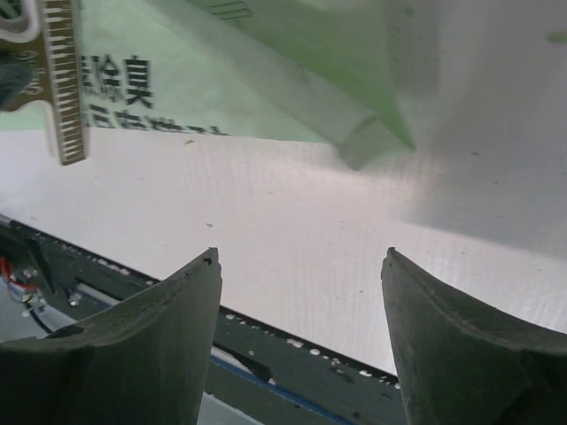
1. Range to the point at (518, 27)? Roughly is fine.
~108 mm
2. Depth-wise, which is further back, the point at (348, 360) or the point at (284, 167)?
the point at (348, 360)
3. Quick one: depth of the point at (239, 210)? Roughly is fine.
~213 mm
